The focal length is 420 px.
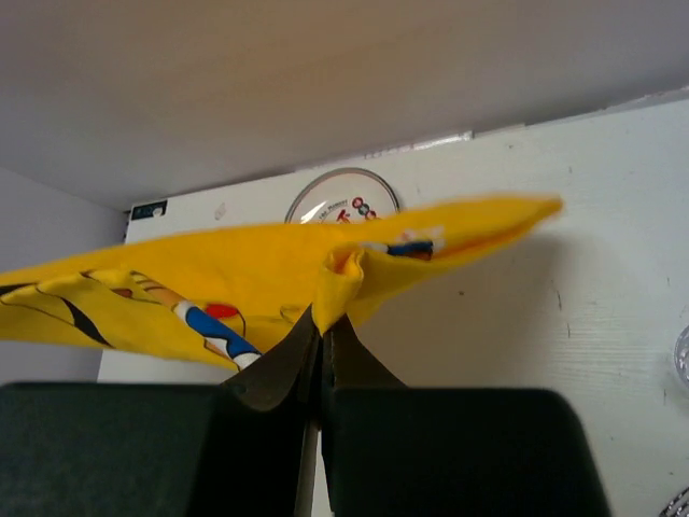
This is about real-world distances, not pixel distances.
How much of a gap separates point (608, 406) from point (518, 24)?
40.2 centimetres

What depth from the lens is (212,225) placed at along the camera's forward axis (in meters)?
0.782

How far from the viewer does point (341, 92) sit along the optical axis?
20.96 inches

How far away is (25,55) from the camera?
19.45 inches

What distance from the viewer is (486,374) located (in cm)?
49.6

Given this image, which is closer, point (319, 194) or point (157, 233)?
point (319, 194)

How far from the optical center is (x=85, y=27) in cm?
44.9

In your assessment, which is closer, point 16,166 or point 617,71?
point 617,71

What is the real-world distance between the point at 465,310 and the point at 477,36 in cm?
31.0

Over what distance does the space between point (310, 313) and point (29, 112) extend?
69.5 cm

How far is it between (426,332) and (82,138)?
0.611 metres

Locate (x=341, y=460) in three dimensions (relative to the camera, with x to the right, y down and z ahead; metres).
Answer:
(0.000, 0.015, 0.032)

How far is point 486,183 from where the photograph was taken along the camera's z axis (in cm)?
56.0

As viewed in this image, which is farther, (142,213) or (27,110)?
(142,213)

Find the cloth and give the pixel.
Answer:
[216, 284]

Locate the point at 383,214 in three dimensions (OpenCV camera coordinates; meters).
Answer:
(0.057, -0.073, 0.614)

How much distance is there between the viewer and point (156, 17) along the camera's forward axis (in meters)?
0.434

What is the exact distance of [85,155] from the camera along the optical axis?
71.7 cm
